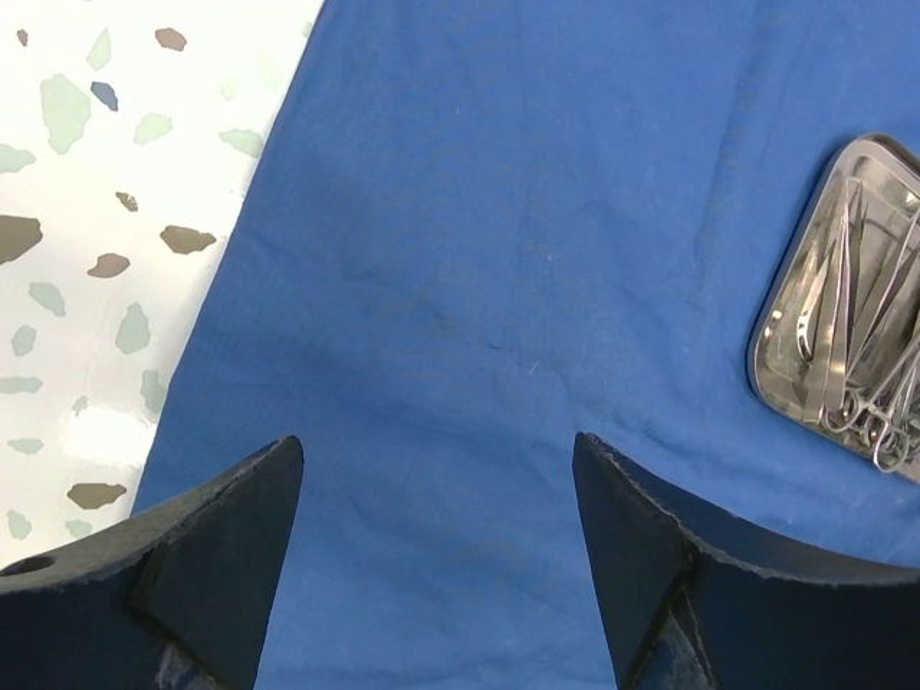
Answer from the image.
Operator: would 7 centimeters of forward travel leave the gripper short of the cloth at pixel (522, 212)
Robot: Yes
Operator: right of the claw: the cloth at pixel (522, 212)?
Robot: Yes
